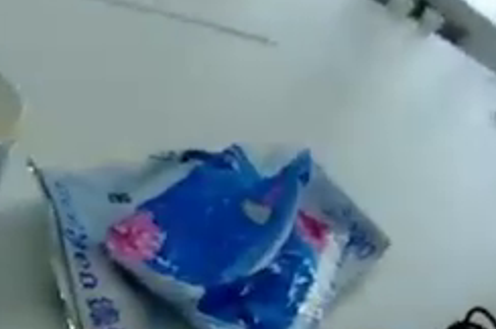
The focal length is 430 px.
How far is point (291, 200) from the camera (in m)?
0.236
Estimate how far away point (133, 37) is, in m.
0.378
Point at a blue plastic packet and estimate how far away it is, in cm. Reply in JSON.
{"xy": [224, 242], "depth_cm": 21.1}
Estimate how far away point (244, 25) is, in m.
0.528
